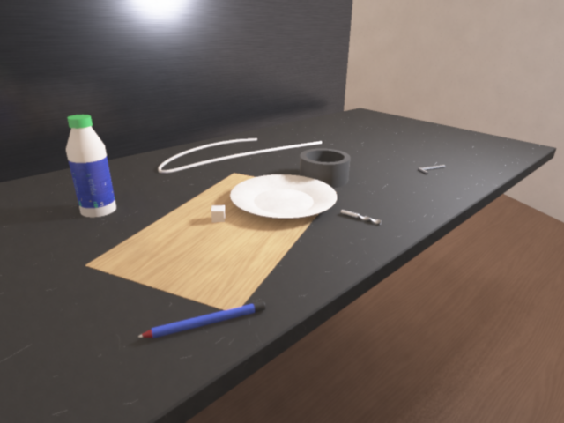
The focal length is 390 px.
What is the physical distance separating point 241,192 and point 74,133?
26.7 centimetres

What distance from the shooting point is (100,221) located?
0.615 metres

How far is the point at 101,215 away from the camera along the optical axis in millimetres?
632

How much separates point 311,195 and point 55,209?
424mm

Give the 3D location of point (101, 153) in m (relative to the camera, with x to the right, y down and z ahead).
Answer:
(-0.271, -0.087, 0.603)

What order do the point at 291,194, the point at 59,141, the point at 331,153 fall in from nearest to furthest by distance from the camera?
the point at 291,194 → the point at 331,153 → the point at 59,141

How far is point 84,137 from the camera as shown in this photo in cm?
58.3

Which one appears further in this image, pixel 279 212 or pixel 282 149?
pixel 282 149

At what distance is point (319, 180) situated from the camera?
2.436 ft

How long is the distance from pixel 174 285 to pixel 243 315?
0.103 meters

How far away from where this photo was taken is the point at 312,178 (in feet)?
2.452

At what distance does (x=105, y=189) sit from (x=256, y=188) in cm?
24.8

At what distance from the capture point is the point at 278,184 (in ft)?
2.415

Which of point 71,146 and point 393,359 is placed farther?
point 393,359

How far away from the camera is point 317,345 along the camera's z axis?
5.373 feet

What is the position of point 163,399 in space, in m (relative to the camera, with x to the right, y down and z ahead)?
(-0.099, 0.157, 0.333)

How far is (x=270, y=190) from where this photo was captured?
2.367ft
